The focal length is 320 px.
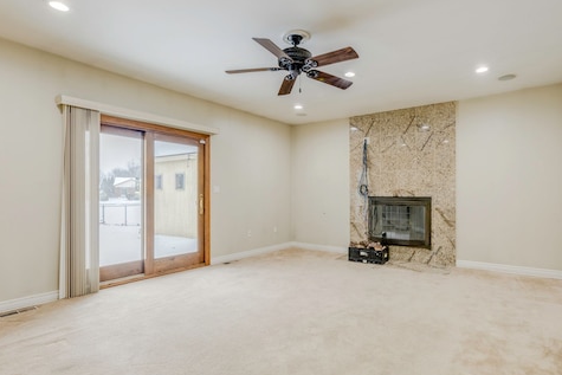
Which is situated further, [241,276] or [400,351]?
[241,276]

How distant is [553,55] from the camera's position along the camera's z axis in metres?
3.32

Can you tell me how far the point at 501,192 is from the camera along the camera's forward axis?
15.3 feet

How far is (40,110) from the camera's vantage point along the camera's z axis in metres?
3.95

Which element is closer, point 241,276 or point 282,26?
point 282,26

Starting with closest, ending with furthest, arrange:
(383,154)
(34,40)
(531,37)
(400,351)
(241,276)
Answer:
(400,351), (531,37), (34,40), (241,276), (383,154)

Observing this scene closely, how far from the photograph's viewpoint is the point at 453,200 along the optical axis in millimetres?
5074

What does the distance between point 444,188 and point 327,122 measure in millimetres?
2770

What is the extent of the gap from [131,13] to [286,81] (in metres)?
1.47

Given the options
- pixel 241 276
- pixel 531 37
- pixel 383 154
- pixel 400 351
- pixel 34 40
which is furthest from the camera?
pixel 383 154

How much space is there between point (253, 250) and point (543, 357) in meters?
4.84

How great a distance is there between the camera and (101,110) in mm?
4297

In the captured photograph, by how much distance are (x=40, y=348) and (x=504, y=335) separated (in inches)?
149

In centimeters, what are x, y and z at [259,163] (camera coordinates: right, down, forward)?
(-38, -47, 657)

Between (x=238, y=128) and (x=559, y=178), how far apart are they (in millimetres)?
5219

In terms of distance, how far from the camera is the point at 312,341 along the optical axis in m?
2.62

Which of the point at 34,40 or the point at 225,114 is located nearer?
the point at 34,40

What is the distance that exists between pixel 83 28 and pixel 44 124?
128 cm

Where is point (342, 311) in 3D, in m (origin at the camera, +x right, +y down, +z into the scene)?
(0.65, 1.28, 3.25)

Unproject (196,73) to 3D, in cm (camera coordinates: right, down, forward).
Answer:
(-106, -147, 436)

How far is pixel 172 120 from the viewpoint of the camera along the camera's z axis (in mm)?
5021

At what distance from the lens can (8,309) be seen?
367 centimetres

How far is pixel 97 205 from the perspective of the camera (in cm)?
428
